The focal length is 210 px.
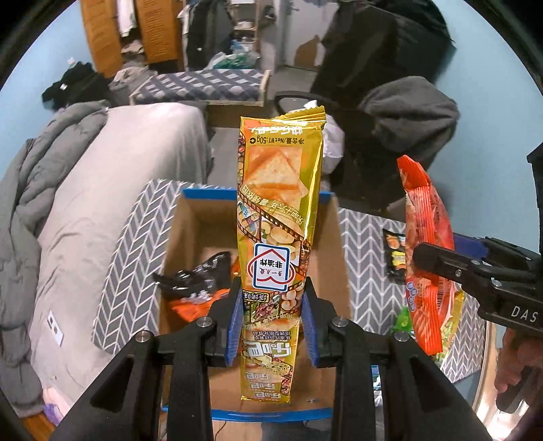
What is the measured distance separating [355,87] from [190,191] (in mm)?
921

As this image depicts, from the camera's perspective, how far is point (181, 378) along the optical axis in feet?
0.158

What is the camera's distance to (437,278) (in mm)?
111

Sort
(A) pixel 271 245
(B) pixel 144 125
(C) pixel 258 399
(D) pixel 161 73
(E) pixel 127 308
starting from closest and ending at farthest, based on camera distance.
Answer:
(A) pixel 271 245, (C) pixel 258 399, (E) pixel 127 308, (B) pixel 144 125, (D) pixel 161 73

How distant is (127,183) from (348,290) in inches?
33.94

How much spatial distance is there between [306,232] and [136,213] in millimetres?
406

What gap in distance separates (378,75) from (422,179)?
0.904m

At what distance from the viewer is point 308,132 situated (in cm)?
8.6

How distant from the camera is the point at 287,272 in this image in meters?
0.099

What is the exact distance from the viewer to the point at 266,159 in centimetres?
9.1

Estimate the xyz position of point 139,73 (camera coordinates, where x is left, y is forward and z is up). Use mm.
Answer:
(1165, 1186, 1394)

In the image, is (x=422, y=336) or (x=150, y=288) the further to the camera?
(x=150, y=288)

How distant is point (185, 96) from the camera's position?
1.188 m

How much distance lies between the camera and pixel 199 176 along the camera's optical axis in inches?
44.24

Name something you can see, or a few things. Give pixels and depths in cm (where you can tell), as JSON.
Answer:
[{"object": "open cardboard box", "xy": [190, 224], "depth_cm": 31.5}, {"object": "tall gold snack bag", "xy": [278, 217], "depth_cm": 9.5}, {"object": "orange packet", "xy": [197, 305], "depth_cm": 21.1}, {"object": "grey bed", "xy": [85, 217]}, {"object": "black packet", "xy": [200, 275], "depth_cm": 23.5}, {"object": "orange bag", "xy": [420, 217], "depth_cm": 12.3}]

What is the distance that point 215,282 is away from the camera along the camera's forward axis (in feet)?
0.753

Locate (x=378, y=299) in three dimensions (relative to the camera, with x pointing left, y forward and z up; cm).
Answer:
(-20.1, 33.2, -12.9)

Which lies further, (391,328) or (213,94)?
(213,94)
